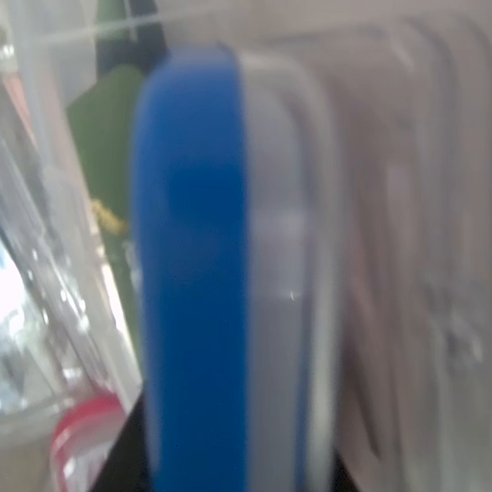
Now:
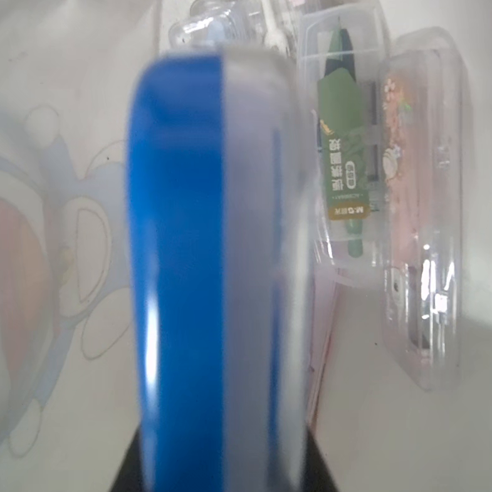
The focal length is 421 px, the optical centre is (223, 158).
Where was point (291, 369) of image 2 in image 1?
moved
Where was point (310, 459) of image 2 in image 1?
on the gripper
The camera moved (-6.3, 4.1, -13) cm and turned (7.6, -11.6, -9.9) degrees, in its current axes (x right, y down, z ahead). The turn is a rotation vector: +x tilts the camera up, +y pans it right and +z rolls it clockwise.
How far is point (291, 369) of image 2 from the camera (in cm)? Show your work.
Match in image 1: it moved, so can't triangulate
Depth ≈ 5.6 cm
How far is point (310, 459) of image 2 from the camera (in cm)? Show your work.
Match in image 1: it moves with the camera, so can't triangulate
Depth ≈ 6.7 cm
